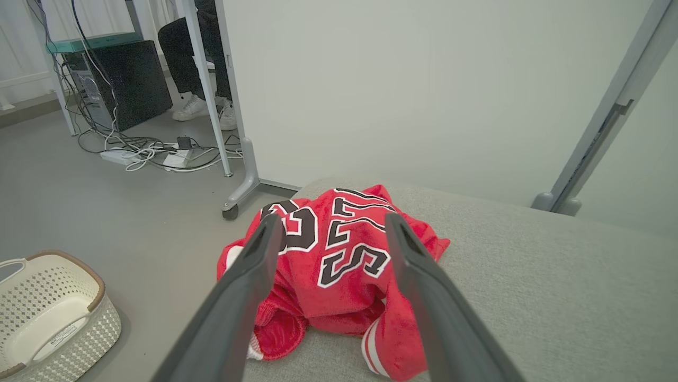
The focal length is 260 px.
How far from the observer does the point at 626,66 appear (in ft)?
1.68

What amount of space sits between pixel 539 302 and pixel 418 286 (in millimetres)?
290

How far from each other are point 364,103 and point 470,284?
23.09 inches

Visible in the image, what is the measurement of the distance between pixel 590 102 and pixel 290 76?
75.8cm

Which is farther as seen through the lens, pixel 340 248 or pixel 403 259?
pixel 340 248

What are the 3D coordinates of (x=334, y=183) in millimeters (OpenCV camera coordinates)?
(-10, -34, 487)

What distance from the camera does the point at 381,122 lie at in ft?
2.46

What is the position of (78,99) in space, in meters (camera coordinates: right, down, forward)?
(-1.454, -0.572, 1.367)

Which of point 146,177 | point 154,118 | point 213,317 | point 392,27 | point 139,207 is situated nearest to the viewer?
point 213,317

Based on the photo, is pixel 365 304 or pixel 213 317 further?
pixel 365 304

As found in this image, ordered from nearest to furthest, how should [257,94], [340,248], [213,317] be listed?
[213,317] < [340,248] < [257,94]

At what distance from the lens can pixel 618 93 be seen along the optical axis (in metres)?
0.54

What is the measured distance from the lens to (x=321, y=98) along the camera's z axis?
0.77 metres

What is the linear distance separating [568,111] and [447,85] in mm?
285

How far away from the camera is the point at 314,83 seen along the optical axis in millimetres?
751

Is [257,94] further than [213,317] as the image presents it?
Yes

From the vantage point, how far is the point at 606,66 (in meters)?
0.52

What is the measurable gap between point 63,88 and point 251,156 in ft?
4.23

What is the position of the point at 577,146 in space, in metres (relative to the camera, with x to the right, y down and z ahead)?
(0.591, -0.139, 0.623)

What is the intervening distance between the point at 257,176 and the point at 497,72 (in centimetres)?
84.8

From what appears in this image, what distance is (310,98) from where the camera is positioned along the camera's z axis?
0.78 m

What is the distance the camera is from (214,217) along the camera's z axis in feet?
3.19

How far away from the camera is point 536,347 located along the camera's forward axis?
234 millimetres
